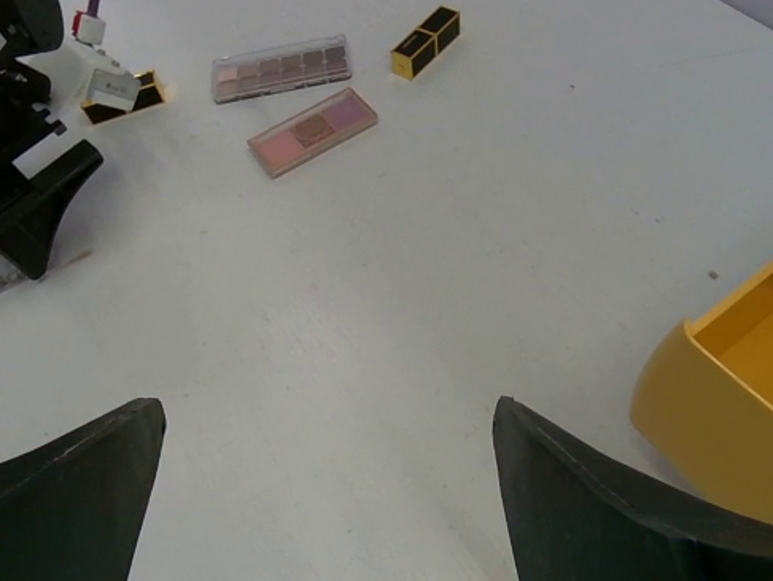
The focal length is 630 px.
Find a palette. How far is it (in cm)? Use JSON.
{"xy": [333, 121], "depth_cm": 53.6}
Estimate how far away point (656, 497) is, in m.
0.09
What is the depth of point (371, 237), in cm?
47.5
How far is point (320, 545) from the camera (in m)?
0.37
